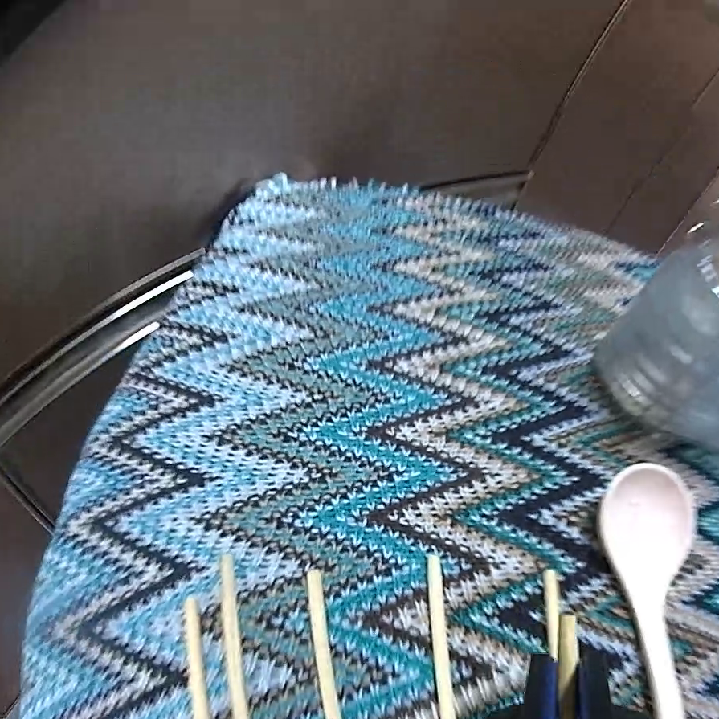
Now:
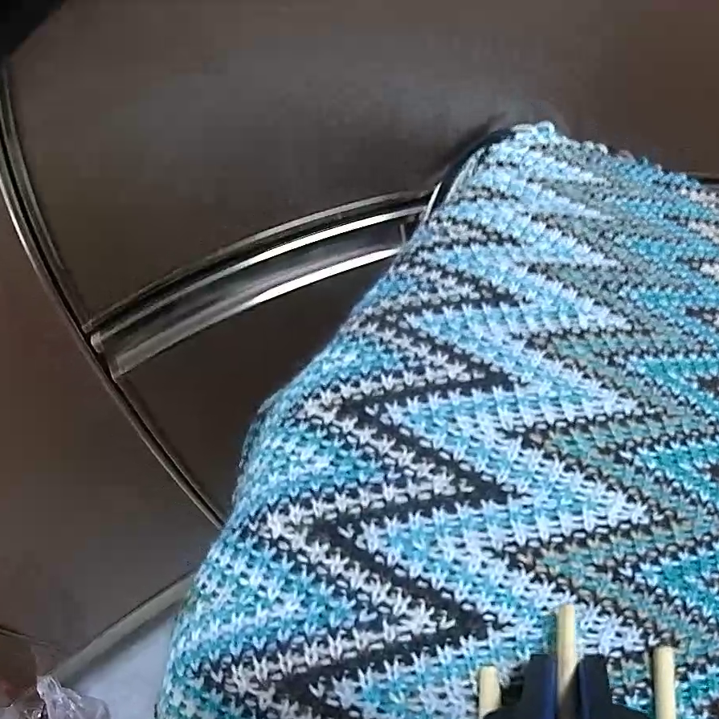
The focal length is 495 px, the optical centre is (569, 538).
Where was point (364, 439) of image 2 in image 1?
[122, 461]
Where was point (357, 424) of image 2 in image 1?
[119, 452]
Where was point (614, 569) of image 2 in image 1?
[279, 519]
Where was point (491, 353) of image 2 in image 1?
[204, 382]
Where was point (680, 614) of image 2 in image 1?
[333, 545]
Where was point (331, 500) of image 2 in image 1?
[102, 505]
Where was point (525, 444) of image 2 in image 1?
[220, 442]
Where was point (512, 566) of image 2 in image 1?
[207, 527]
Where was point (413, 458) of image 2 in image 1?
[150, 467]
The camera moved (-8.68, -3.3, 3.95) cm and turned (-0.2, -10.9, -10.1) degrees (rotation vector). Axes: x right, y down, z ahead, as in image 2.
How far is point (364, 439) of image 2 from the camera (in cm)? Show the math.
Same point in image 1: (122, 461)
Lens distortion: too large to triangulate
Depth by eye ≈ 13.0 cm
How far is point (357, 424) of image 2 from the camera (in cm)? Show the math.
Same point in image 1: (119, 452)
Lens distortion: too large to triangulate
Depth by eye ≈ 13.1 cm
